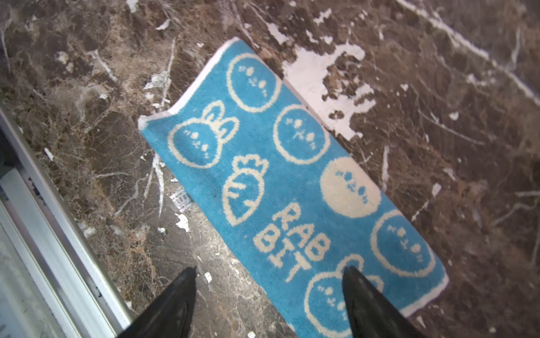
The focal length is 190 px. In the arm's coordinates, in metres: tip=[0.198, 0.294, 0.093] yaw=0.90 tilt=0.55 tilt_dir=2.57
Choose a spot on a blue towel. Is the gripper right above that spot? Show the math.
Blue towel: at (295, 207)
Going straight down, the gripper lands at: (271, 239)
Gap right in the picture ≈ 0.021 m
Gap up in the picture ≈ 0.025 m
Picture right, in the arm's axes = (cos(yaw), sin(yaw)) = (cos(0.90), sin(0.90)) = (0.622, 0.783)
Picture up, in the arm's axes = (-sin(yaw), cos(yaw)) = (-0.783, 0.622)
Move = gap right · picture right + gap up · picture up = 0.021 · (0.622, 0.783) + 0.025 · (-0.783, 0.622) = (-0.007, 0.032) m
Target = tip + move = (0.198, 0.294) + (-0.007, 0.032) = (0.191, 0.326) m
Distance to move = √((-0.007)² + 0.032²) = 0.033 m
Lined up (within 0.02 m)? 0.033 ≥ 0.02, so no
